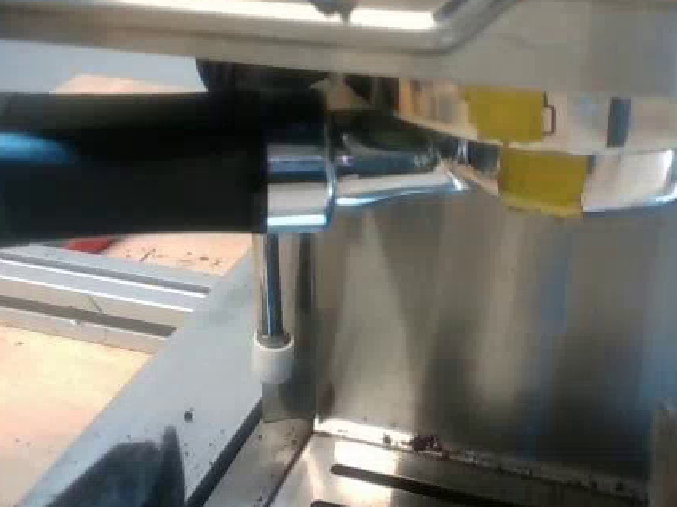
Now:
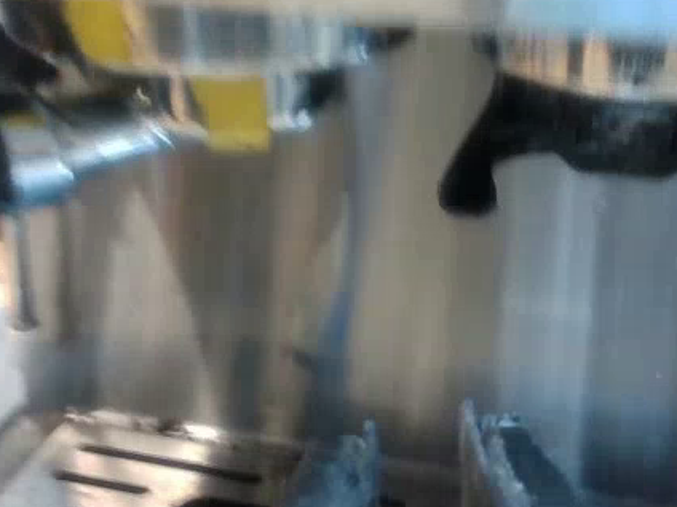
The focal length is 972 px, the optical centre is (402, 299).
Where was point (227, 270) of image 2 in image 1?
[507, 285]
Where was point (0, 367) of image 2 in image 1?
[226, 359]
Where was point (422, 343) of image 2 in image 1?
out of view
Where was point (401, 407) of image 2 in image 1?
out of view
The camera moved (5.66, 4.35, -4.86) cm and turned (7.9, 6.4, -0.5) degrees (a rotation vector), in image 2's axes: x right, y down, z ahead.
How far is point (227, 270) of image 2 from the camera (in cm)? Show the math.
Match in image 1: (507, 285)
Lens distortion: small
With the camera's turn undone = (507, 285) rotated by (-7.9, -6.4, 0.5) degrees = (398, 420)
Disparity in x = 398 - 227 = 171 px
Pixels from centre = 398 - 402 = -4 px
Depth = (focal length * move right - pixels from centre * move ahead) / disparity = (972 * 5.66 - (-4) * (-4.86)) / 171 = (5501.52 - 19.44) / 171 = 5482.08 / 171 = 32.1 cm
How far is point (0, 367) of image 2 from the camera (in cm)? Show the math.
Match in image 1: (226, 359)
Lens distortion: small
With the camera's turn undone = (226, 359) rotated by (-7.9, -6.4, 0.5) degrees = (105, 497)
Disparity in y = 497 - 367 = 130 px
Pixels from centre = 497 - 299 = 198 px
Depth = (focal length * move down - pixels from centre * move ahead) / disparity = (972 * 4.35 - 198 * (-4.86)) / 130 = (4228.2 - (-962.28)) / 130 = 5190.48 / 130 = 39.9 cm
